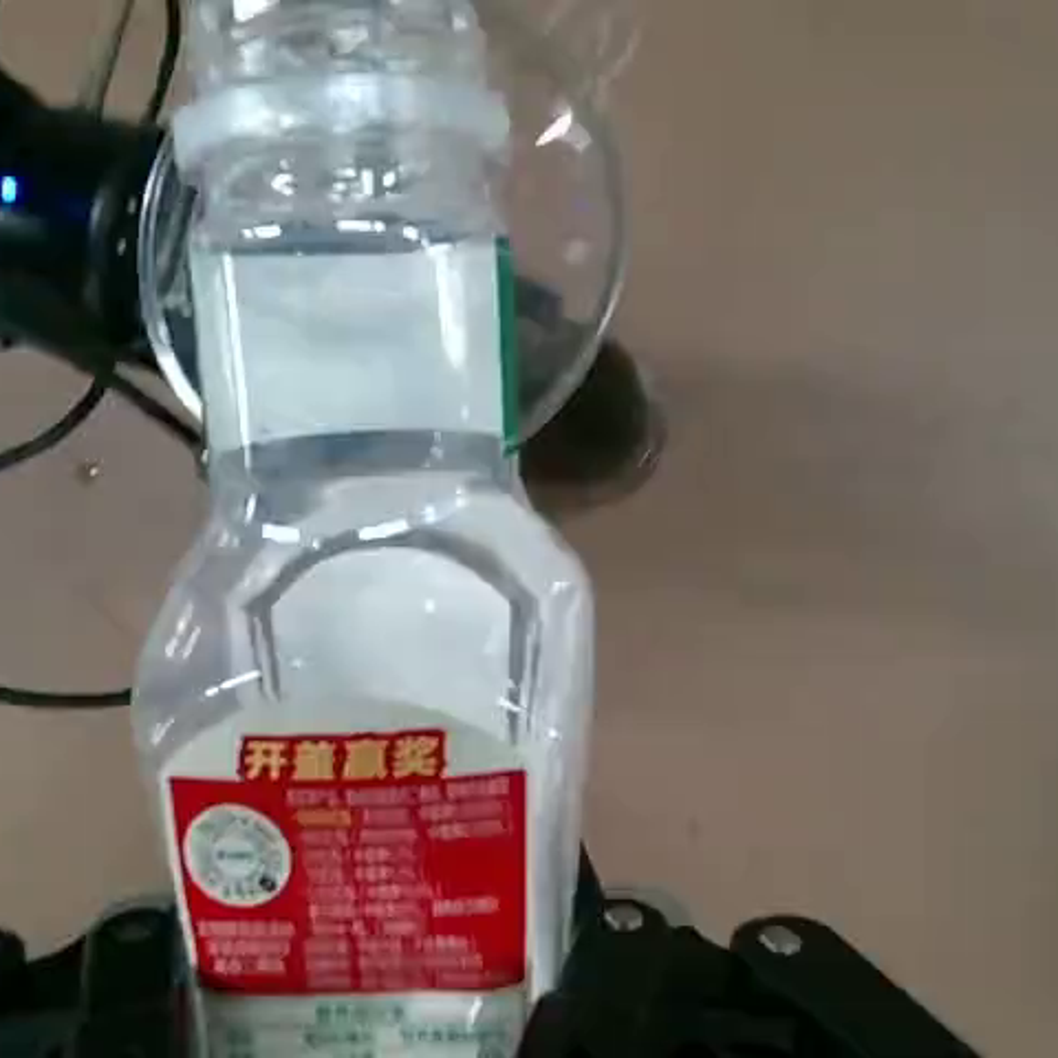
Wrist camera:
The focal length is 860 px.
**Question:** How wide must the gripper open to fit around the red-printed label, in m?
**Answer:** About 0.039 meters.

